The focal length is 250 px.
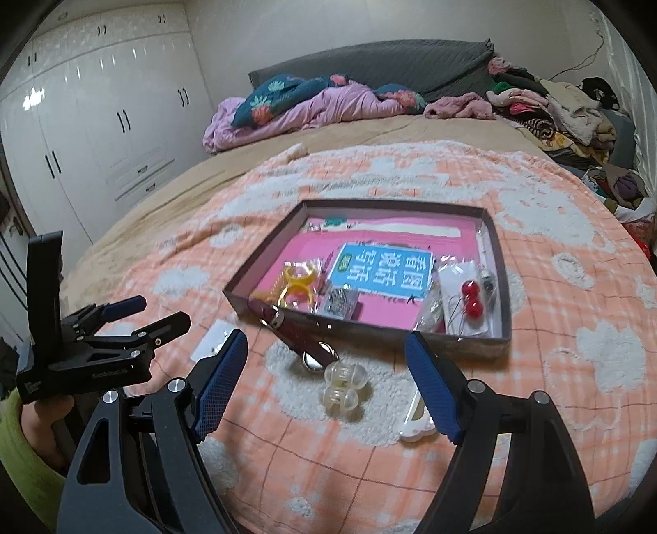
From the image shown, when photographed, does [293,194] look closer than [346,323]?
No

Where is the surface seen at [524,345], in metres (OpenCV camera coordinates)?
(0.195, 0.074, 0.183)

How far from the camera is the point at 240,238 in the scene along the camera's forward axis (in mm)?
445

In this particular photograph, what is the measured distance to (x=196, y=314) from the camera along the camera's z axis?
31.4cm

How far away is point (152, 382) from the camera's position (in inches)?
9.82

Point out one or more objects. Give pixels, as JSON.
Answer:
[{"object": "clear clip", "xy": [345, 386]}]

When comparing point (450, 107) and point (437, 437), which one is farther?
point (450, 107)

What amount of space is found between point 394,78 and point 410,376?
206.9cm

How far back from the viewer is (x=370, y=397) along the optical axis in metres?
0.202

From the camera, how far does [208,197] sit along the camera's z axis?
72.8 cm

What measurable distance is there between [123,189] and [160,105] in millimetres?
952

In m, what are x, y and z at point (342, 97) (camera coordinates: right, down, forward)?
(0.098, -1.034, 1.248)

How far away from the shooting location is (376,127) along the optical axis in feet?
3.546

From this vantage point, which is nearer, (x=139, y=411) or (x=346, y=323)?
(x=139, y=411)

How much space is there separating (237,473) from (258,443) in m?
0.041

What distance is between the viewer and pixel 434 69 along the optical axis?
1.323 metres

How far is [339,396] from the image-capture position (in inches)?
7.28

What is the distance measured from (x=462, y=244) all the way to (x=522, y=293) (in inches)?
4.58
